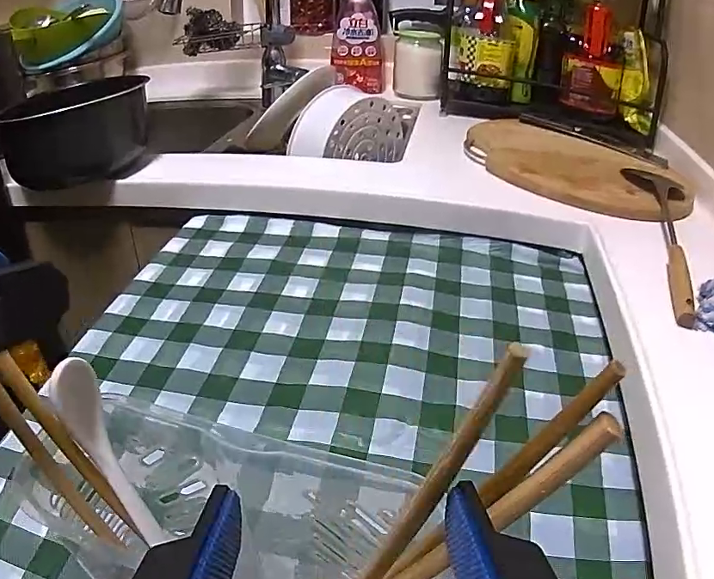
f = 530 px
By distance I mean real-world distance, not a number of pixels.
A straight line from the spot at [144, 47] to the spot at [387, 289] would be 98 cm long.
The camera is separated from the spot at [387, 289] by 52 cm.
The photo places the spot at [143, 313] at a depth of 48 cm.
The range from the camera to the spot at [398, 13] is 103 cm.
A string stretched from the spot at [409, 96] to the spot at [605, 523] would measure 89 cm.
